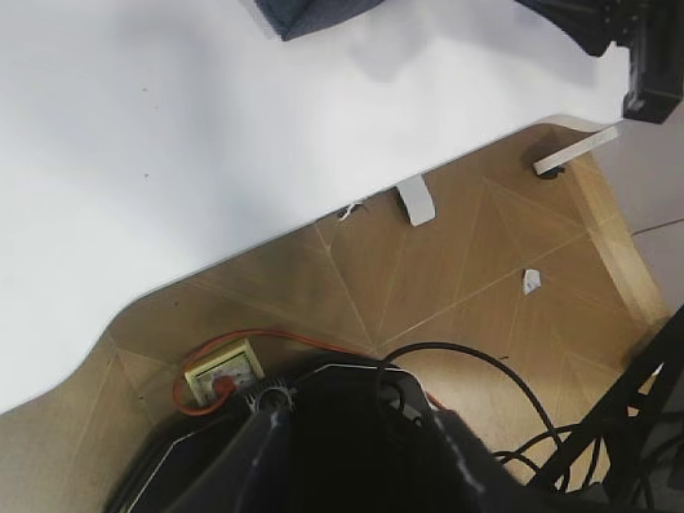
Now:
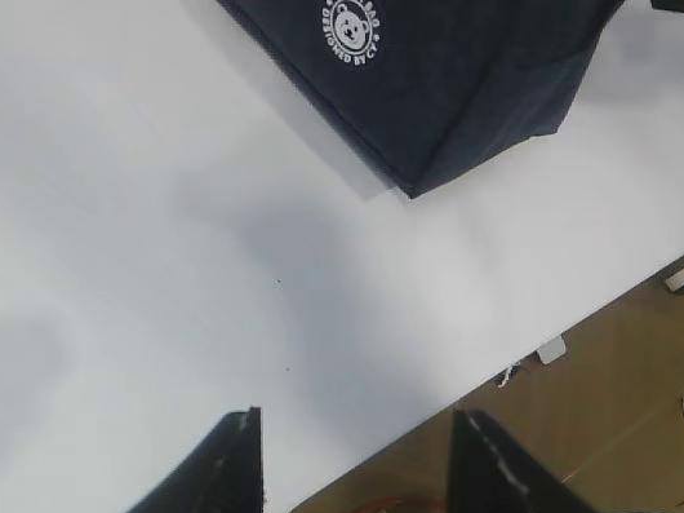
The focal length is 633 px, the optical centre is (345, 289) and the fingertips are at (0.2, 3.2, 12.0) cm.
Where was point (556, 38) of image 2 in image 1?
out of view
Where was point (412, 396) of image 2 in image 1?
[265, 212]
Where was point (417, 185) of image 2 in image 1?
[291, 30]
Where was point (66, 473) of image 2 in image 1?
out of view
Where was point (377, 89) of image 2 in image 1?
out of view
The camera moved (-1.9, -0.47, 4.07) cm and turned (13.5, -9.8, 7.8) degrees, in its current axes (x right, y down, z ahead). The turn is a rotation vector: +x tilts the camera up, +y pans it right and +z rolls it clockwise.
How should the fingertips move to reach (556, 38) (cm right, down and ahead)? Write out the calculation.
Match in image 1: out of view, so can't triangulate
Estimated depth ≈ 25.9 cm
Right of the camera = (x − centre x) × depth / focal length = (556 − 345) × 25.9 / 633 = 8.6 cm
Down from the camera = (y − centre y) × depth / focal length = (38 − 289) × 25.9 / 633 = -10.3 cm
From the fingertips = (right, down, depth) − fingertips = (8.6, -10.3, 25.9) − (0.2, 3.2, 12.0) = (8.4, -13.5, 13.9) cm
Would the fingertips close on that exact spot? no
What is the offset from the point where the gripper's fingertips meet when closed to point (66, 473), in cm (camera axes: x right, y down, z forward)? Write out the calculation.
Match in image 1: out of view, so can't triangulate
Estimated depth ≈ 28.6 cm
Right of the camera ≈ -12.4 cm
Down from the camera ≈ 8.2 cm
From the fingertips = (right, down, depth) − fingertips = (-12.4, 8.2, 28.6) − (0.2, 3.2, 12.0) = (-12.6, 5.0, 16.6) cm
Would the fingertips close on that exact spot? no
